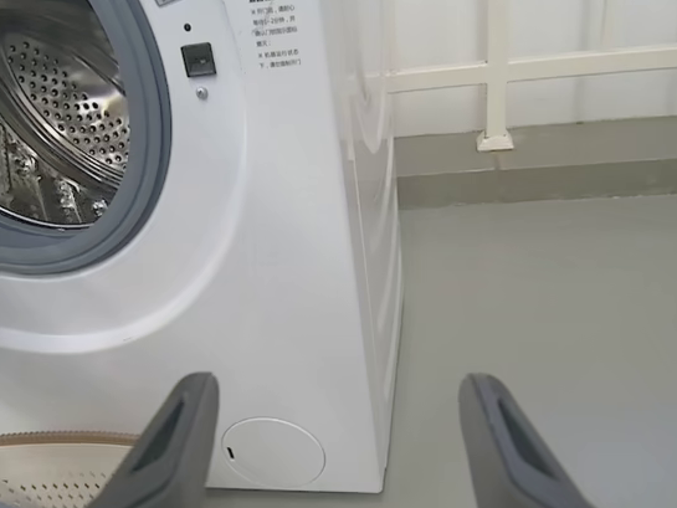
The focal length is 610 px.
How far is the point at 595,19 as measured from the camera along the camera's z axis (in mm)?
1127

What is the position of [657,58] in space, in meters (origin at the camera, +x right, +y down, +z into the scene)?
(0.560, -0.342, 1.118)

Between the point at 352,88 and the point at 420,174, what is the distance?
71.5 cm

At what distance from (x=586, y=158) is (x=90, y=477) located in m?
0.972

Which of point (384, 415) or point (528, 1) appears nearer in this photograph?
point (384, 415)

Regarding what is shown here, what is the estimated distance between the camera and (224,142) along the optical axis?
44.6 cm

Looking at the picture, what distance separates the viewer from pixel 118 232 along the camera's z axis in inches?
19.70

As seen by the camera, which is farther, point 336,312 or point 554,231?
point 554,231

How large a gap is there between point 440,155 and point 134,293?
81.0 centimetres

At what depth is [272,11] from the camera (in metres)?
0.382

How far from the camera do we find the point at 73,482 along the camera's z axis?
1.955ft

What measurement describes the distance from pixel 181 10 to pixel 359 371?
305 mm

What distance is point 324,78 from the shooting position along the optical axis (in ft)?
1.309

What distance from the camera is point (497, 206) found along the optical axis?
3.892 ft

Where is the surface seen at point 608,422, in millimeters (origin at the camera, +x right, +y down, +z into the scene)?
(295, 186, 675)

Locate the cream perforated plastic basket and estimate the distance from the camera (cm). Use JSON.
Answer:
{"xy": [47, 480], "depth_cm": 59.7}

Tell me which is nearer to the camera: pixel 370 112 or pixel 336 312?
pixel 336 312

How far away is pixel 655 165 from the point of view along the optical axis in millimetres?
1119
